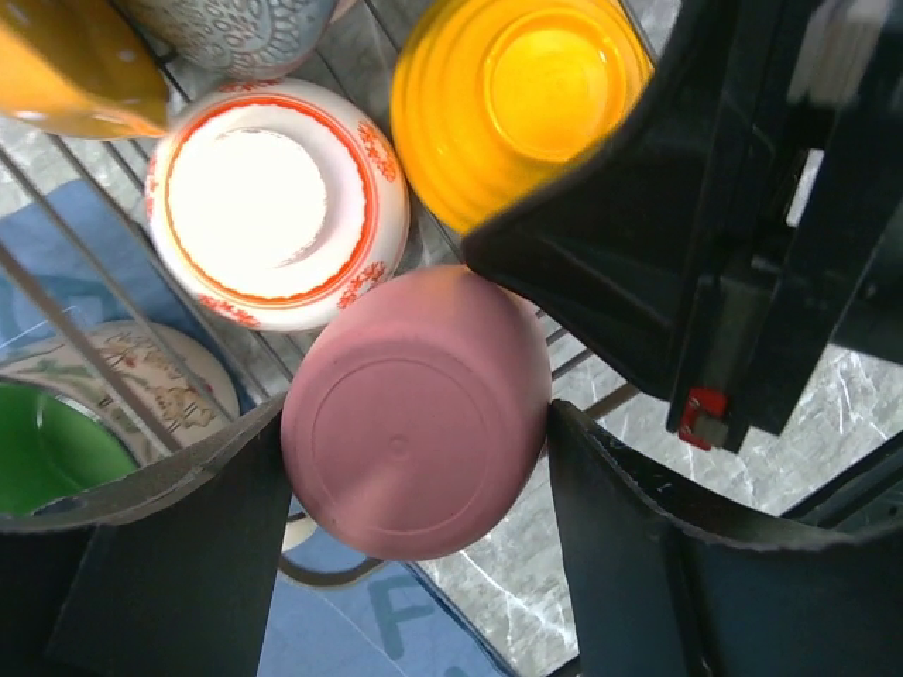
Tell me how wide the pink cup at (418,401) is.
0.053 m

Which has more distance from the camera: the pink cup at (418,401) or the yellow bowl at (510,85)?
The yellow bowl

